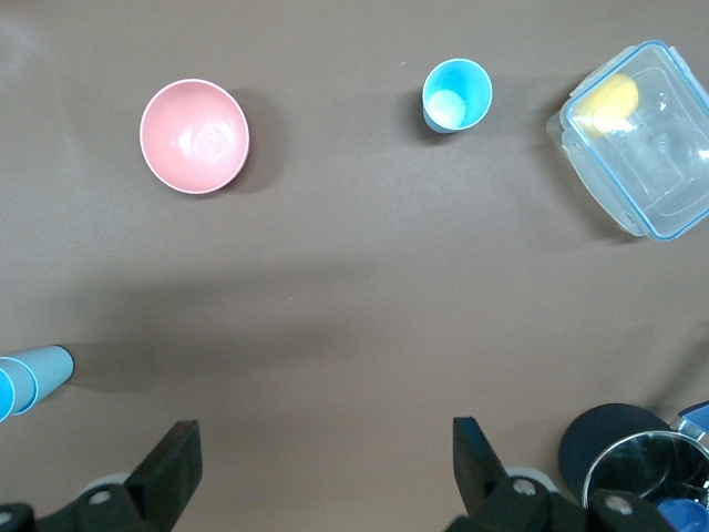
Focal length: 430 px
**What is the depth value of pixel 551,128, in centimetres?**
Around 54.0 centimetres.

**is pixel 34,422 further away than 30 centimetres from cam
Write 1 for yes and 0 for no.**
1

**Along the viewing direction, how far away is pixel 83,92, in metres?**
It's 0.562 metres away.

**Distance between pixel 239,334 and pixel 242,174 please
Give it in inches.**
Just about 8.6 inches.

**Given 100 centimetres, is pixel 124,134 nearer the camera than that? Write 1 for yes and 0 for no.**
1

